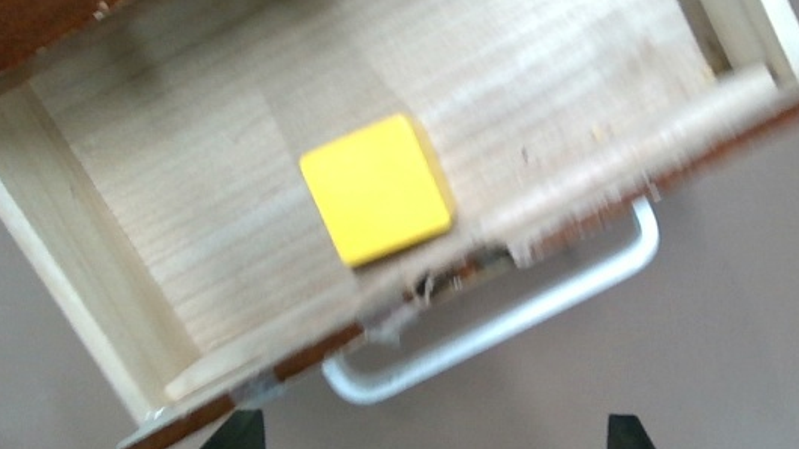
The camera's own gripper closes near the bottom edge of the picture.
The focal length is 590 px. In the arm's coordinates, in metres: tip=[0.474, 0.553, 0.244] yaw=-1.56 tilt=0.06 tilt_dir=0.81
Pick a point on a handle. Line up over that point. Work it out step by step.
Handle: pixel (511, 320)
Where the gripper would land: (463, 330)
Error right in the image ~ 0.022 m
Error up in the image ~ 0.005 m
Image right, in the arm's axes = (cos(yaw), sin(yaw)) = (cos(-1.56), sin(-1.56)) = (0.011, -1.000)
Image up, in the arm's axes = (-sin(yaw), cos(yaw)) = (1.000, 0.011)
Move = error right * image right + error up * image up = 0.022 * (0.011, -1.000) + 0.005 * (1.000, 0.011) = (0.005, -0.022) m
New position = tip + move = (0.474, 0.553) + (0.005, -0.022) = (0.479, 0.531) m
Distance to move = sqrt(0.005**2 + (-0.022)**2) = 0.023 m
Lined up to begin with (within 0.02 m)? 0.023 >= 0.02, so no
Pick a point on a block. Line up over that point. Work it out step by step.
Block: pixel (374, 187)
Where the gripper would land: (463, 330)
Error right in the image ~ -0.033 m
Error up in the image ~ 0.066 m
Image right, in the arm's axes = (cos(yaw), sin(yaw)) = (cos(-1.56), sin(-1.56)) = (0.011, -1.000)
Image up, in the arm's axes = (-sin(yaw), cos(yaw)) = (1.000, 0.011)
Move = error right * image right + error up * image up = -0.033 * (0.011, -1.000) + 0.066 * (1.000, 0.011) = (0.066, 0.034) m
New position = tip + move = (0.474, 0.553) + (0.066, 0.034) = (0.540, 0.587) m
Distance to move = sqrt(0.066**2 + 0.034**2) = 0.074 m
Lined up to begin with (within 0.02 m)? 0.074 >= 0.02, so no
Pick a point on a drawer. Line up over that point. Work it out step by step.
Drawer: pixel (522, 33)
Where the gripper would land: (463, 330)
Error right in the image ~ 0.029 m
Error up in the image ~ 0.137 m
Image right, in the arm's axes = (cos(yaw), sin(yaw)) = (cos(-1.56), sin(-1.56)) = (0.011, -1.000)
Image up, in the arm's axes = (-sin(yaw), cos(yaw)) = (1.000, 0.011)
Move = error right * image right + error up * image up = 0.029 * (0.011, -1.000) + 0.137 * (1.000, 0.011) = (0.137, -0.027) m
New position = tip + move = (0.474, 0.553) + (0.137, -0.027) = (0.611, 0.526) m
Distance to move = sqrt(0.137**2 + (-0.027)**2) = 0.140 m
Lined up to begin with (within 0.02 m)? 0.140 >= 0.02, so no
